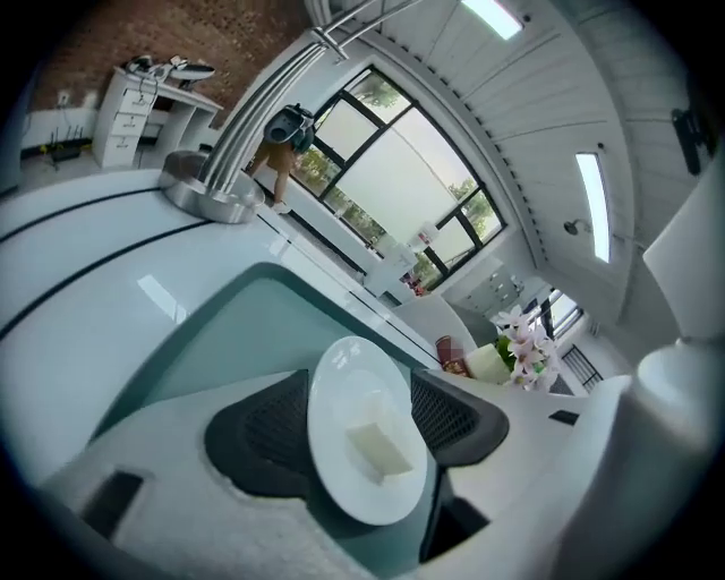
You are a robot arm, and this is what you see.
What's the depth of the spot at column 469, row 262 in this frame (centimetres)? Tell me briefly. -> About 286.8 cm.
How far does the camera sit from the spot at column 203, row 274 (centimetres)? Tell me briefly. -> 10.7 cm.
closer one? the spot at column 418, row 309 / the spot at column 326, row 316
Tell me briefly. -> It's the spot at column 326, row 316.
Need depth of the spot at column 377, row 144 from the camera. I need it in centimetres. Tell me briefly. -> 209.3 cm or so.
Estimate the real-world distance between the spot at column 469, row 262 and the spot at column 382, row 297. I need it in centimetres. Tell me briefly. -> About 178.9 cm.
What is the depth value of the spot at column 240, row 151 (centimetres)? Tell me briefly. -> The camera is 14.8 cm from the spot at column 240, row 151.
Looking at this photo, what's the depth of the spot at column 382, row 297 (centimetres)? Tell me briefly. -> That's 282.7 cm.
